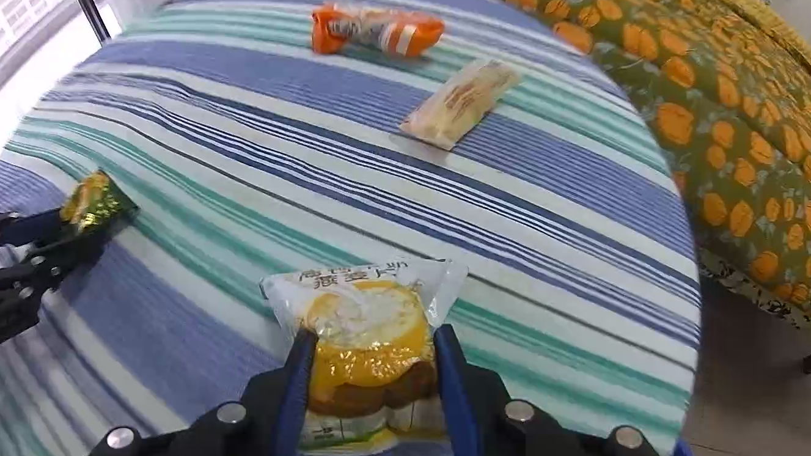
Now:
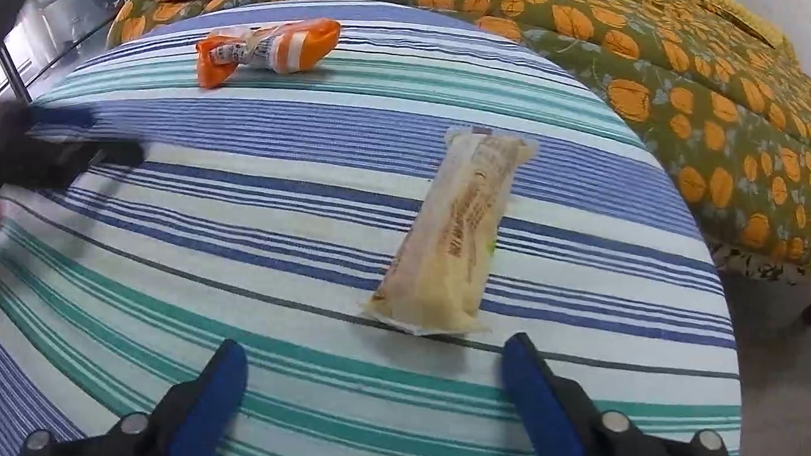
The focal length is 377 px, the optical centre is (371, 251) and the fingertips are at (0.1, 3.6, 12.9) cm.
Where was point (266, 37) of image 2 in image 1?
[380, 22]
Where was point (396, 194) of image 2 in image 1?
[481, 180]
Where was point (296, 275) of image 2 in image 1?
[401, 226]
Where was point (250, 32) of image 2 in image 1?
[363, 12]
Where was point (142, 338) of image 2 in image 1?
[274, 253]
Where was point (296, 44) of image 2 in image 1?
[406, 35]
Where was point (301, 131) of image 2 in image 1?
[407, 112]
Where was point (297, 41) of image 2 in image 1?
[408, 33]
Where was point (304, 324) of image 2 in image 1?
[402, 259]
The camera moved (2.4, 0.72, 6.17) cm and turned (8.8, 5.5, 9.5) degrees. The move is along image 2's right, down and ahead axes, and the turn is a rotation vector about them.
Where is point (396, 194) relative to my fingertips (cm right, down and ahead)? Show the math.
Match in image 1: (481, 180)
Lens distortion: too large to triangulate
Depth: about 16.0 cm
Right of the camera = (x - centre x) * depth / focal length = (396 - 371) * 16.0 / 377 = 1.1 cm
Down from the camera = (y - centre y) * depth / focal length = (194 - 251) * 16.0 / 377 = -2.4 cm
Offset = (right, down, depth) - fingertips = (1.1, -2.4, 16.0) - (0.1, 3.6, 12.9) = (1.0, -6.0, 3.1) cm
Would closing now pinch that exact spot? no
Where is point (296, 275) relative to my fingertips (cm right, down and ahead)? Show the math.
Match in image 1: (401, 226)
Lens distortion: small
Corrected for the turn = (401, 226) rotated by (-8.8, -5.5, -9.5) degrees = (365, 282)
Disparity in x = 365 - 296 = 69 px
Pixels from centre = 365 - 371 = -6 px
Depth = (focal length * move right - pixels from centre * move ahead) / disparity = (377 * 2.4 - (-6) * 6.17) / 69 = (904.8 - (-37.02)) / 69 = 941.82 / 69 = 13.6 cm
Right of the camera = (x - centre x) * depth / focal length = (296 - 371) * 13.6 / 377 = -2.7 cm
Down from the camera = (y - centre y) * depth / focal length = (275 - 251) * 13.6 / 377 = 0.9 cm
Offset = (right, down, depth) - fingertips = (-2.7, 0.9, 13.6) - (0.1, 3.6, 12.9) = (-2.8, -2.7, 0.7) cm
Would closing now pinch that exact spot? no
